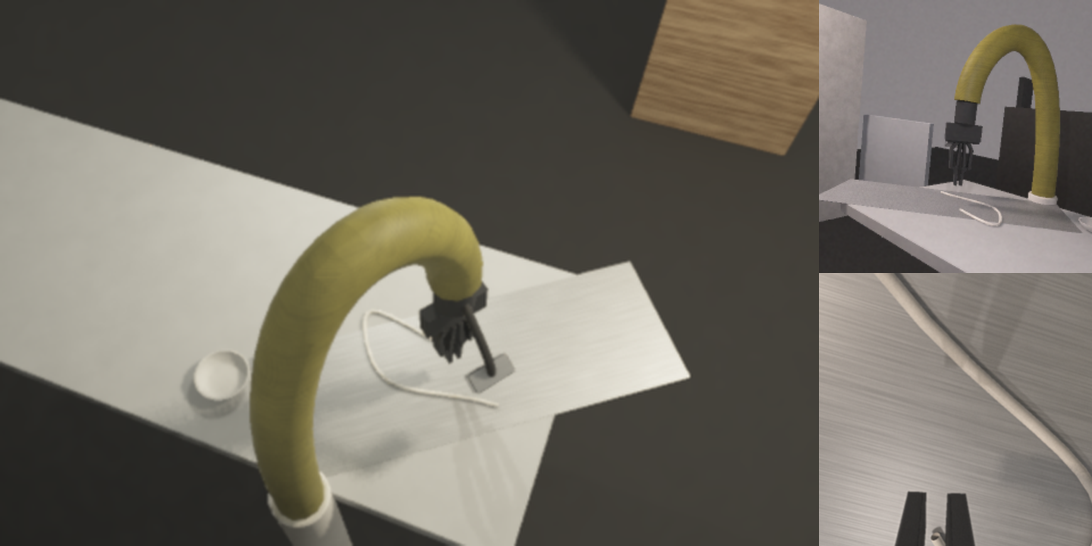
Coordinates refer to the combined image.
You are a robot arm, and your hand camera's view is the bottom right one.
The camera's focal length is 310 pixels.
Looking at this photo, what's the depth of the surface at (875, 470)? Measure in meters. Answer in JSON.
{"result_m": 0.176}
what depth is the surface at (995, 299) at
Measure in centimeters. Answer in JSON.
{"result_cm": 14.1}
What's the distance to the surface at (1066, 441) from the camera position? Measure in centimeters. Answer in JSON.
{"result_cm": 17.1}
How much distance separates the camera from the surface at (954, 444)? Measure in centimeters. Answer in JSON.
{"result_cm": 17.0}
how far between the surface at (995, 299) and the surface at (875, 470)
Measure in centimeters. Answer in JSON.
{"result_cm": 11.2}
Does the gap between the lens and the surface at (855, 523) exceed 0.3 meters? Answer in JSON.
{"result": false}
